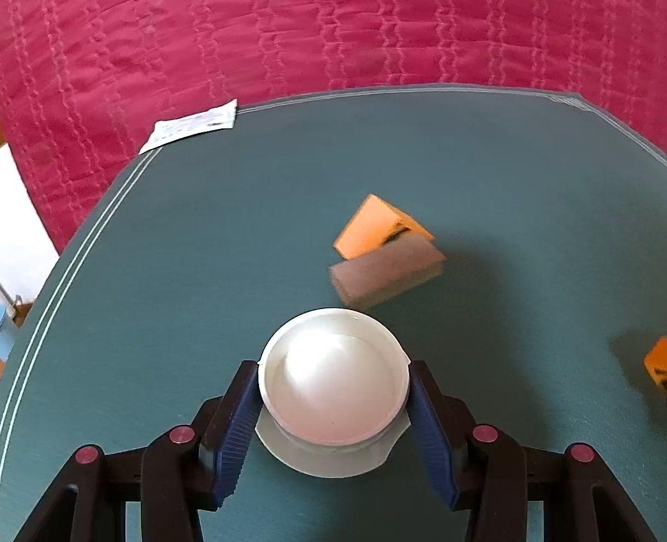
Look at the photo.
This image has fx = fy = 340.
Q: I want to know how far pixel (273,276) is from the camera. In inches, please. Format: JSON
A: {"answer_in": 8.2}
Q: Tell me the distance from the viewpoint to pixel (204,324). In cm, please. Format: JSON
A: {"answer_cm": 18.6}
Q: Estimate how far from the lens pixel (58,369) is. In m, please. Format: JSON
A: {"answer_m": 0.168}
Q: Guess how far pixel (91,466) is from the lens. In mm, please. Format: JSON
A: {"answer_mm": 57}
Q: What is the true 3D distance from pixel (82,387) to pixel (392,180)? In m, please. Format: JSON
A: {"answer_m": 0.274}
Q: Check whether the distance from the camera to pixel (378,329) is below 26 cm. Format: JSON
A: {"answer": true}
